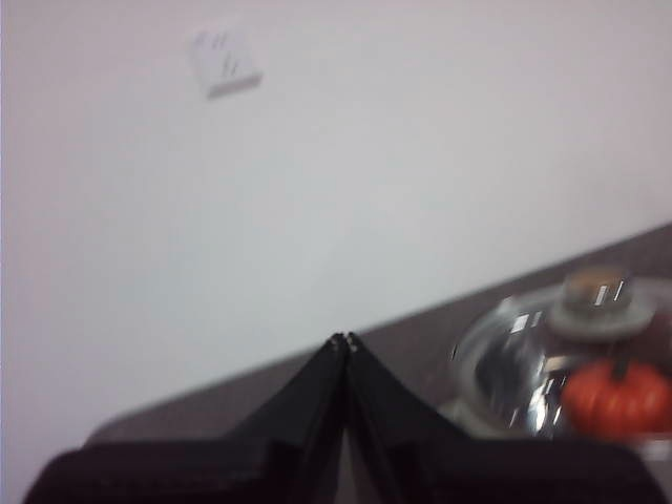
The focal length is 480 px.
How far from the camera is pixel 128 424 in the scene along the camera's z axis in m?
0.74

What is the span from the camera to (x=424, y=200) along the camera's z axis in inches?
33.14

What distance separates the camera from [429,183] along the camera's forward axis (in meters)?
0.84

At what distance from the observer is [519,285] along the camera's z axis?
34.45 inches

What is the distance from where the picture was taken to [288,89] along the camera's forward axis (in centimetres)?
74.7

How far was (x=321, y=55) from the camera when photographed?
751 mm

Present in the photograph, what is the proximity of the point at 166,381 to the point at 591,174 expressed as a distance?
85.8 cm

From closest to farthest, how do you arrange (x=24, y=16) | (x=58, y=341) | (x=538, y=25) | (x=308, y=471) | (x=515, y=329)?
(x=308, y=471) < (x=515, y=329) < (x=24, y=16) < (x=58, y=341) < (x=538, y=25)

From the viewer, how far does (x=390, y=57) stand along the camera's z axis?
778mm

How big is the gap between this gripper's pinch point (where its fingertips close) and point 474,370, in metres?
0.28

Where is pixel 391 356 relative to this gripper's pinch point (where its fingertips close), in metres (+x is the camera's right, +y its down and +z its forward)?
(0.073, 0.133, 0.601)

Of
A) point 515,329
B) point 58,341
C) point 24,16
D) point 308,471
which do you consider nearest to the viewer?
point 308,471

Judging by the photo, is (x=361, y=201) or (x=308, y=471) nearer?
(x=308, y=471)

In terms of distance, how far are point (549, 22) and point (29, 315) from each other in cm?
97.2

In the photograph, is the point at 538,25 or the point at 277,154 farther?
the point at 538,25

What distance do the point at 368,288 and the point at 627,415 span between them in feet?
1.70

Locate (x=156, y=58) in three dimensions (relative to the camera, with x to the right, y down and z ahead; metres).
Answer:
(-0.271, -0.283, 0.696)

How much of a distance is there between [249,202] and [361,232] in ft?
0.65

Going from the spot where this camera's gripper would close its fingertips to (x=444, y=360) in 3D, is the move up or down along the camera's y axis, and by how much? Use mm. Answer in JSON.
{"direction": "down", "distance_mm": 127}

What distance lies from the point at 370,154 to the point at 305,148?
0.11m

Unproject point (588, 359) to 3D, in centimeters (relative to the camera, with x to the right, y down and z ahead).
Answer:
(21.1, 9.2, 41.4)

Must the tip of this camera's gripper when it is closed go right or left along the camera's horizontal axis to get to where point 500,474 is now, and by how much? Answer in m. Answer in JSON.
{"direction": "right", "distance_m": 0.017}

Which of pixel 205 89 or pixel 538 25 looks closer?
pixel 205 89

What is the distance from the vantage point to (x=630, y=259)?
34.01 inches

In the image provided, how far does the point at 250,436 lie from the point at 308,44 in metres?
0.75

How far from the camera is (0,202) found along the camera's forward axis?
0.68 meters

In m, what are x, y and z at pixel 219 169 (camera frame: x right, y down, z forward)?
(-0.193, -0.129, 0.743)
